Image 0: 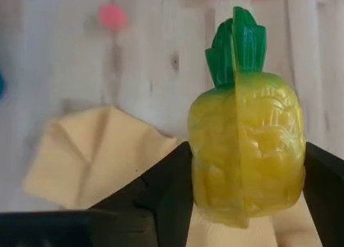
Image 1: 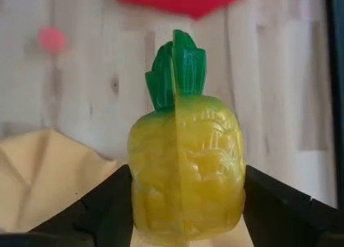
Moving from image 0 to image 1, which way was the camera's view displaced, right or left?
right

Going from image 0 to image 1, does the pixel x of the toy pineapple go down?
yes

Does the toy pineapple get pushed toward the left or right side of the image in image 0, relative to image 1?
right

